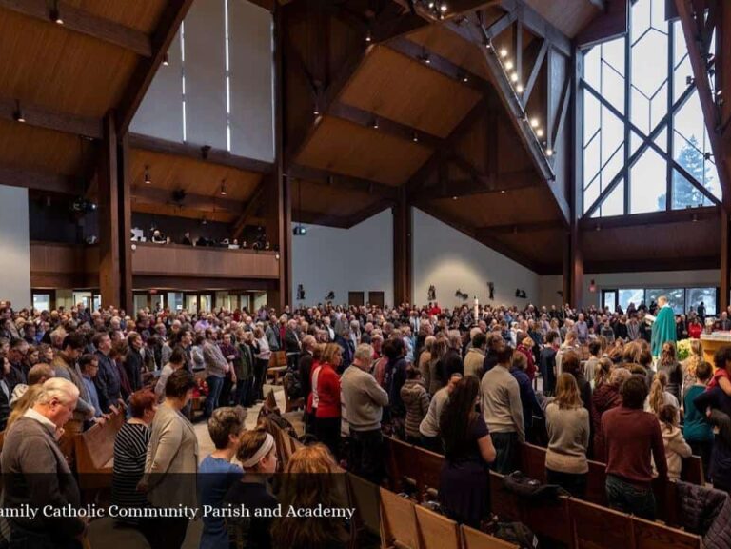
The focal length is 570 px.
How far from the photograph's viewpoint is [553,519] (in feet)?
9.84

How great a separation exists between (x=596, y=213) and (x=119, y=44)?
14644 millimetres

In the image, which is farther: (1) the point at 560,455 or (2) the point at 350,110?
(2) the point at 350,110

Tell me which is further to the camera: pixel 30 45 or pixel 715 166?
pixel 715 166

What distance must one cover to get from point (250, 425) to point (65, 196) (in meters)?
10.8

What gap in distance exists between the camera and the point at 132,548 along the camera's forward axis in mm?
3718

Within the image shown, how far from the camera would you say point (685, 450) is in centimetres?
342

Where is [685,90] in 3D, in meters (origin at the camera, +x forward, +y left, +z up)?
(16.35, -9.57, 5.51)

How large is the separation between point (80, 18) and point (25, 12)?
94cm

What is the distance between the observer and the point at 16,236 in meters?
13.4

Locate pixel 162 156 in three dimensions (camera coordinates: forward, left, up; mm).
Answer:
(14996, 5139, 2995)

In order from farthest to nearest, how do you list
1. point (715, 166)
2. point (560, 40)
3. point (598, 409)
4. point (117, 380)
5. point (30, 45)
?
point (560, 40), point (715, 166), point (30, 45), point (117, 380), point (598, 409)

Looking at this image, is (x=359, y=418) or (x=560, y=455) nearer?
(x=560, y=455)

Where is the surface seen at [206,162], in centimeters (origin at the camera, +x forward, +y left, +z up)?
(1560, 421, 298)

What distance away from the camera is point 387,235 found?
21186 mm

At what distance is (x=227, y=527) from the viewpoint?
2396mm

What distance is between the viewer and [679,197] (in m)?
17.0

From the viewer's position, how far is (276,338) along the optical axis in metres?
10.9

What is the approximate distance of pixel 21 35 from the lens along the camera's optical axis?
36.5ft

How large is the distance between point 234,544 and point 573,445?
6.33 ft

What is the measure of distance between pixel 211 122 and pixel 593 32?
12.2m

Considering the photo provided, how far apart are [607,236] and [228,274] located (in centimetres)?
1239

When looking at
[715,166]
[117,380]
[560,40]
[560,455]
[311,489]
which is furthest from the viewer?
[560,40]
